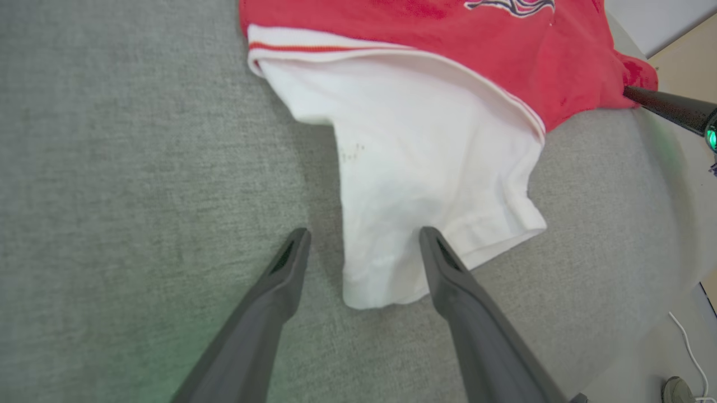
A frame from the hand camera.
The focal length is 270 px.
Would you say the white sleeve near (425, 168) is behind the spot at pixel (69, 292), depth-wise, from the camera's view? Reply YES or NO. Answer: YES
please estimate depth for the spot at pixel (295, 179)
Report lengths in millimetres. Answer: 102 mm
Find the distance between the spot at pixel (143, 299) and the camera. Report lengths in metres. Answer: 0.075 m
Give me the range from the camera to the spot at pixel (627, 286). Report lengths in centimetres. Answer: 17.6 cm
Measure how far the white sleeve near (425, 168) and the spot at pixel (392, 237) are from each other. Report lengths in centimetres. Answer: 2.9 cm
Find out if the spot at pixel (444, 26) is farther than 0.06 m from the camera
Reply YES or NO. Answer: YES
